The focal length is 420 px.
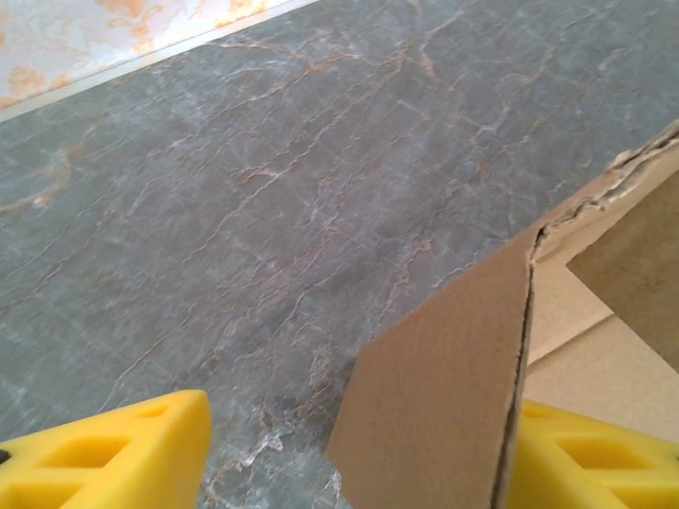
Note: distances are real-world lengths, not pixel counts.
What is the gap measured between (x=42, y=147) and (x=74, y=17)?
0.076 metres

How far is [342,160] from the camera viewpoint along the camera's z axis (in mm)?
243

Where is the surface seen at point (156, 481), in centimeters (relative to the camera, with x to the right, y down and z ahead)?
(-3.0, 3.8, 6.9)

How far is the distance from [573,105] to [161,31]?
280 mm

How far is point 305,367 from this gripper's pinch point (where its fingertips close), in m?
0.106

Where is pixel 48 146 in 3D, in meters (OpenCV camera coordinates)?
(-0.152, -0.058, 0.220)

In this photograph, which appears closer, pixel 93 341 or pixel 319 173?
pixel 93 341

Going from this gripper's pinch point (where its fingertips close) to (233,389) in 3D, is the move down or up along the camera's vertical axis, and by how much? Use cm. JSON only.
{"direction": "down", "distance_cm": 2.6}

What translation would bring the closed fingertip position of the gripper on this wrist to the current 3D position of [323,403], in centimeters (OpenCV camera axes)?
(-0.6, 3.4, 9.9)

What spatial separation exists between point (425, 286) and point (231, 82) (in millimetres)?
168

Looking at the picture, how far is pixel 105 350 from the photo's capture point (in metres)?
0.187

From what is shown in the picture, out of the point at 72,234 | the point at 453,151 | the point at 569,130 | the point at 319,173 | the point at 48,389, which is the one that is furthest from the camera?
the point at 569,130

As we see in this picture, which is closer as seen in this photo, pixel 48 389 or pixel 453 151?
pixel 48 389

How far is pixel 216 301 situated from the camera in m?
0.202

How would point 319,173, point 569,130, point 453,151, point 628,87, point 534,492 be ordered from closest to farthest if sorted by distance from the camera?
point 534,492
point 319,173
point 453,151
point 569,130
point 628,87

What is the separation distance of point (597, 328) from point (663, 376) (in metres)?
0.042

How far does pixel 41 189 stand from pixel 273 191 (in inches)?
4.60

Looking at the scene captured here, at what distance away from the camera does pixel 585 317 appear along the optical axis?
0.226 meters

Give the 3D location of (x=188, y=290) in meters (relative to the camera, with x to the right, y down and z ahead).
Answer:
(-0.071, 0.017, 0.203)

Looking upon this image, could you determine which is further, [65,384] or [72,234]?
[72,234]

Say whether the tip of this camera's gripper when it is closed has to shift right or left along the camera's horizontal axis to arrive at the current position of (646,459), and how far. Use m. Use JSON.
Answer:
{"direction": "right", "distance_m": 0.046}

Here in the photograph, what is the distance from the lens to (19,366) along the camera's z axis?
0.180 meters

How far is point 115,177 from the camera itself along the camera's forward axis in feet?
0.718

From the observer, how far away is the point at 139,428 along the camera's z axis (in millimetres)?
72

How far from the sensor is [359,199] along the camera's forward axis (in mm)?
235

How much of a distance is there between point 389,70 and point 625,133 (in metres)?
0.169

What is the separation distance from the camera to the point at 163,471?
0.234 ft
